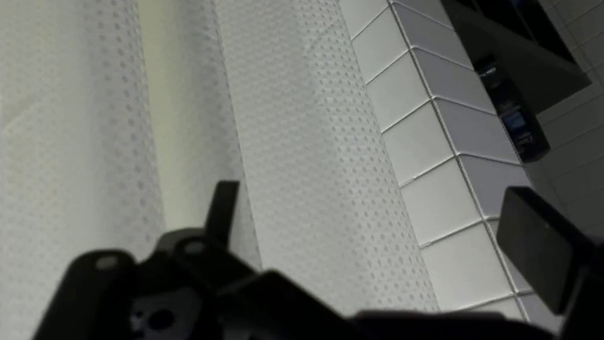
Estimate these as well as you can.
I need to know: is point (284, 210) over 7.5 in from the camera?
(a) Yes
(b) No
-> a
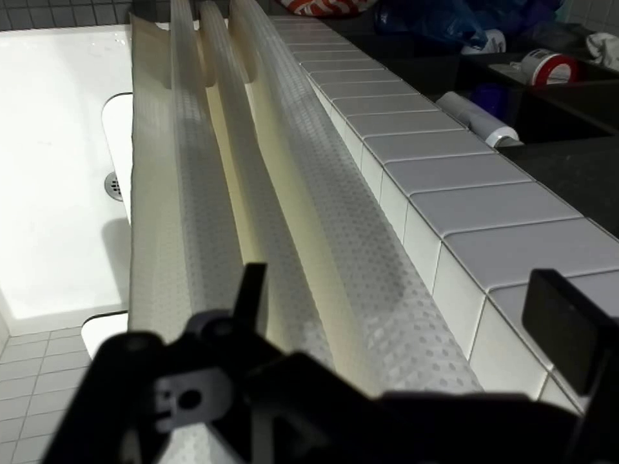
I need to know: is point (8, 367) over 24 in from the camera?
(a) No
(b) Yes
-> b
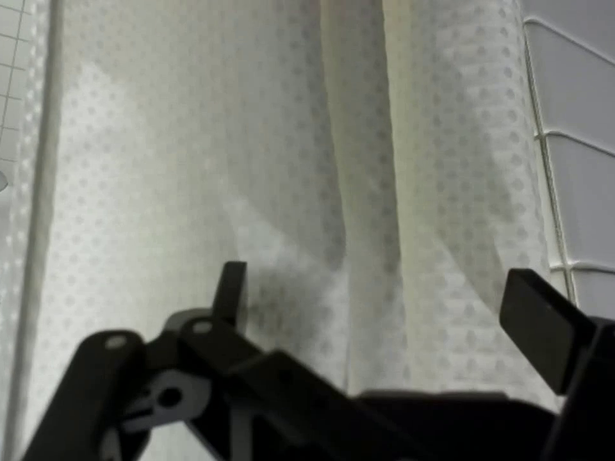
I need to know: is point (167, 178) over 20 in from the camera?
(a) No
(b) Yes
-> a
